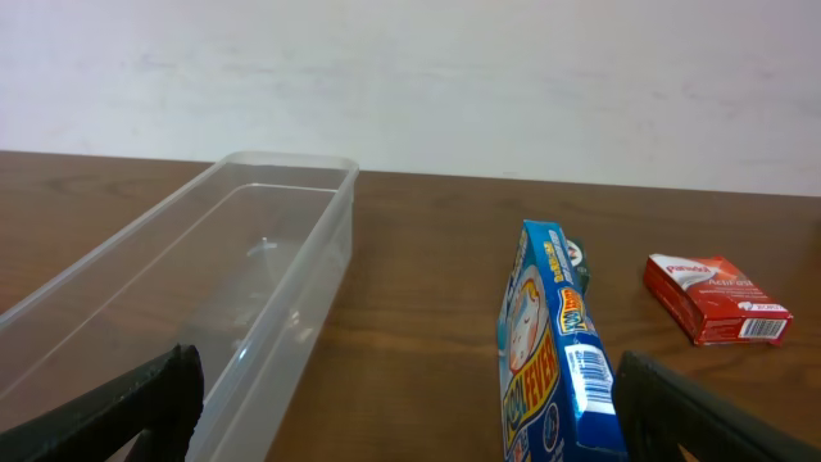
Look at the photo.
Depth aside, aligning with the blue box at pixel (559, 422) needs a move of 2 inches right and 2 inches down.
Taken left-right from the claw, the container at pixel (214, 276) is located 7 inches left.
The container lies ahead of the gripper tips, along the gripper axis, by 10 inches.
